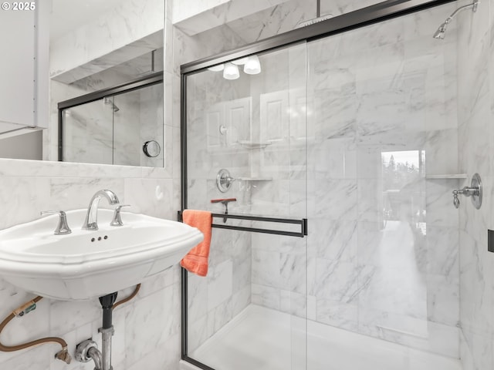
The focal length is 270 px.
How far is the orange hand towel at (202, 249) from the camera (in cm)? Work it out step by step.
Endpoints: (197, 209), (195, 274)
Actual span ≈ 34.3 cm
Apparent span = √((197 − 195)² + (274 − 209)²) = 65 px
Distance = focal length × actual span / apparent span = 270 × 34.3 / 65 = 142.5 cm
